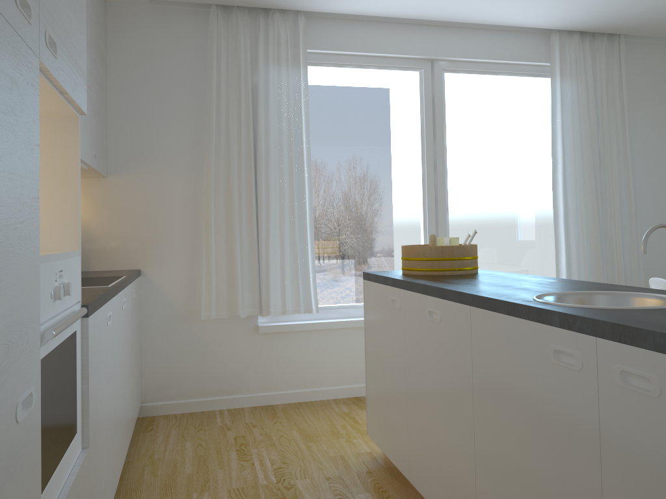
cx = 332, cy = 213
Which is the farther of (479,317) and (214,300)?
(214,300)

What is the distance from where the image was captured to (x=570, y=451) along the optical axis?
4.57ft

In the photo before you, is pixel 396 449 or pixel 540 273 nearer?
pixel 396 449

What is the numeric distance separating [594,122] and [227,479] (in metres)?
3.70

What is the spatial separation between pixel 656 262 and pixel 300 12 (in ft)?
11.4

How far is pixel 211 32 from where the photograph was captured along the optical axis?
385cm

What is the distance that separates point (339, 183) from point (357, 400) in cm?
153

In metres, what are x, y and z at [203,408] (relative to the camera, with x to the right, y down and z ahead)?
(-0.85, 1.29, 3.80)

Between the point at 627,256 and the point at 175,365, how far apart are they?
3519mm

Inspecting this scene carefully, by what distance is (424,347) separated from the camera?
2258mm

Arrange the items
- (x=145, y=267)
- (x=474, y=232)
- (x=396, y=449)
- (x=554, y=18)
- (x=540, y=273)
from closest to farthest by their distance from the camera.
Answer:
(x=396, y=449) → (x=474, y=232) → (x=145, y=267) → (x=554, y=18) → (x=540, y=273)

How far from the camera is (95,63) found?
10.9ft

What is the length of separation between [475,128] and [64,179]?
336 cm

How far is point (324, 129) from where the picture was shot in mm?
4186

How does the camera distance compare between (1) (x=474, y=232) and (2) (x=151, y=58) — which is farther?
(2) (x=151, y=58)

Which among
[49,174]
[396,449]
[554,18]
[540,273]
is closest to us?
[49,174]

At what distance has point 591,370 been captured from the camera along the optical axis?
1317 mm

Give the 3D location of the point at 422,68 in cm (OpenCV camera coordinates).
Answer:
(68, -110, 437)

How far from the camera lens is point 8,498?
1.00 m

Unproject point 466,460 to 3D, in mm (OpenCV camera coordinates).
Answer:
(445, 830, 1927)

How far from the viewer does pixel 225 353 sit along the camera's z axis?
12.7 feet

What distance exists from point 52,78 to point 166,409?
2864 millimetres

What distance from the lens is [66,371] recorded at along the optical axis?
1.57 metres
